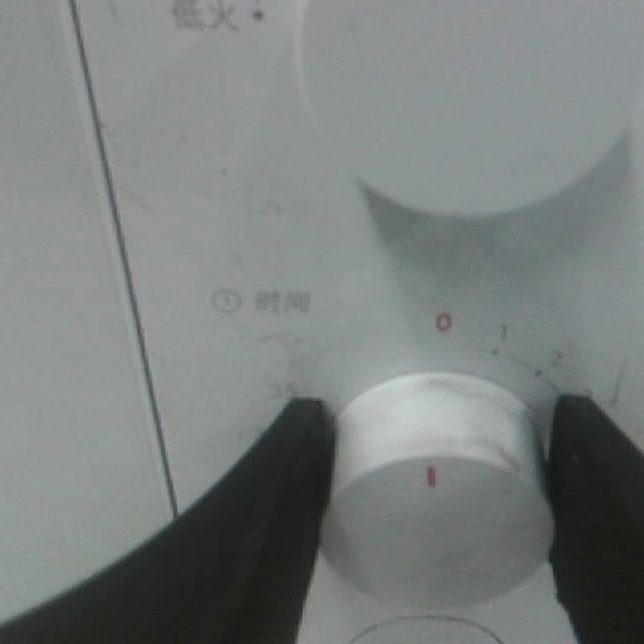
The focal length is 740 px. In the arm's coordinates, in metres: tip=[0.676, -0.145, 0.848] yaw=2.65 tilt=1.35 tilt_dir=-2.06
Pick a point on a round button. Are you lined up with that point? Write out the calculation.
Round button: at (470, 69)
Going straight down, the gripper lands at: (433, 450)
Offset right in the picture ≈ 0.003 m
Offset up in the picture ≈ -0.008 m (as if seen from straight overhead; perspective puts the point's pixel above the landing spot)
Picture right, in the arm's axes = (cos(yaw), sin(yaw)) = (cos(2.65), sin(2.65)) = (-0.882, 0.472)
Picture up, in the arm's axes = (-sin(yaw), cos(yaw)) = (-0.472, -0.882)
Move = offset right · picture right + offset up · picture up = 0.003 · (-0.882, 0.472) + (-0.008) · (-0.472, -0.882) = (0.001, 0.008) m
Target = tip + move = (0.676, -0.145) + (0.001, 0.008) = (0.677, -0.137) m
Distance to move = √(0.001² + 0.008²) = 0.008 m
Lined up (within 0.02 m)? 0.008 < 0.02, so yes
